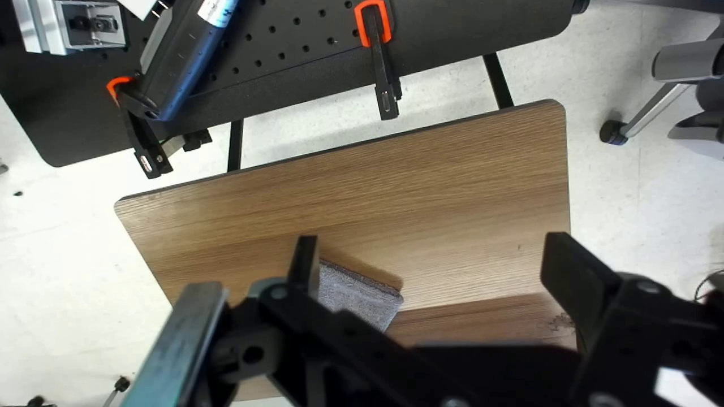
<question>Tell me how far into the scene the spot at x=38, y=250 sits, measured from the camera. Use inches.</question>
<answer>60.4 inches, roughly.</answer>
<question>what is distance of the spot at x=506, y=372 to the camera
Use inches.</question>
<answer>It's 3.4 inches away.</answer>
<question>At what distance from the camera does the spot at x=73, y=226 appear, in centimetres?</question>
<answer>Estimated at 146.9 centimetres.</answer>
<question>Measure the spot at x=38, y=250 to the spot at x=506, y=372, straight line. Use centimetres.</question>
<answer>I'd say 190.5 centimetres.</answer>
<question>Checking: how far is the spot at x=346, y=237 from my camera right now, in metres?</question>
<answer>The spot at x=346, y=237 sits about 0.599 metres away.</answer>
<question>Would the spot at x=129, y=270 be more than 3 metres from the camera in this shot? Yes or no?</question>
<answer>No</answer>
